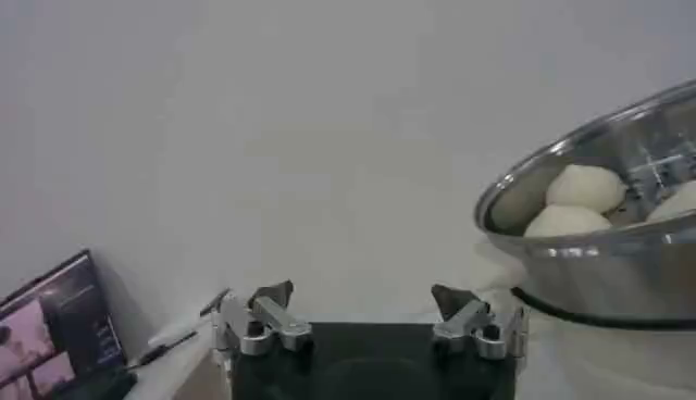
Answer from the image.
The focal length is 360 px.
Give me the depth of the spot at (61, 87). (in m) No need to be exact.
0.70

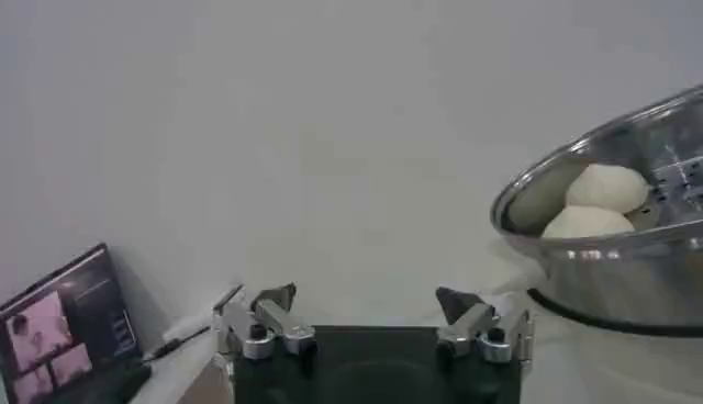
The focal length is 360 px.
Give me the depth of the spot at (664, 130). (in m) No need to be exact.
0.39

